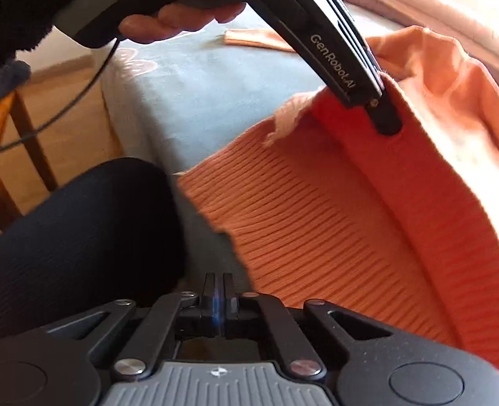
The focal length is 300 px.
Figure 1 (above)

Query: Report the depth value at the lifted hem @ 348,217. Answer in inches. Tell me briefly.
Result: About 8.1 inches.
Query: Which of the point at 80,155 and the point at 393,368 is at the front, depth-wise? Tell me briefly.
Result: It looks like the point at 393,368 is nearer.
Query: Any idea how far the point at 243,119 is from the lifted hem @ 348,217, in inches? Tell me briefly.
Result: Estimated: 5.6 inches.
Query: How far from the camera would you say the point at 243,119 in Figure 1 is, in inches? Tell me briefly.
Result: I'd estimate 11.2 inches.
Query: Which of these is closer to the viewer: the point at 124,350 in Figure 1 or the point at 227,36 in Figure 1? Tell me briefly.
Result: Looks like the point at 124,350 in Figure 1.
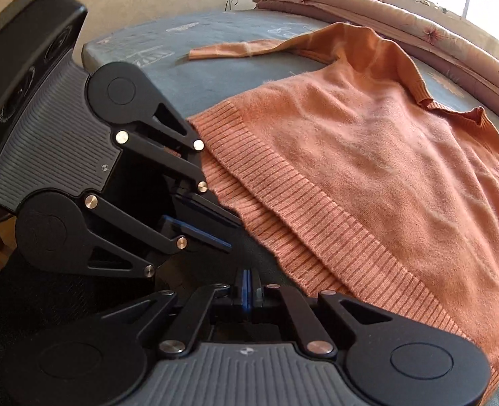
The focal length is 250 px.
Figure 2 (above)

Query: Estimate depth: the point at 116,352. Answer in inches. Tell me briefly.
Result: Roughly 1.8 inches.
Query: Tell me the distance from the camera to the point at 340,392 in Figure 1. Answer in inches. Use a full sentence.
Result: The camera is 1.8 inches from the point at 340,392 in Figure 1.
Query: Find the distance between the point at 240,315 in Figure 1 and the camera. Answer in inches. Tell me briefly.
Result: It's 3.7 inches away.
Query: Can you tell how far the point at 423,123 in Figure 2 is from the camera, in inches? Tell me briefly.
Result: Looks like 13.0 inches.
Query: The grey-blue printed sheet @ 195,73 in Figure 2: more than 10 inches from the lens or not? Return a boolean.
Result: True
